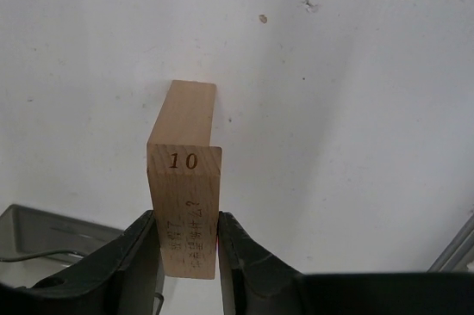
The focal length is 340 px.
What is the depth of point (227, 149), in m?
0.26
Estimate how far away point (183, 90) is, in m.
0.21
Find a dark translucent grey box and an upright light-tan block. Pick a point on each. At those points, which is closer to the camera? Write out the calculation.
Dark translucent grey box: pixel (34, 237), depth ≈ 33.0 cm
Upright light-tan block: pixel (185, 202), depth ≈ 12.6 cm
Compare the depths: 12.6 < 33.0
Answer: upright light-tan block
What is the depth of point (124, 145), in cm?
26.3
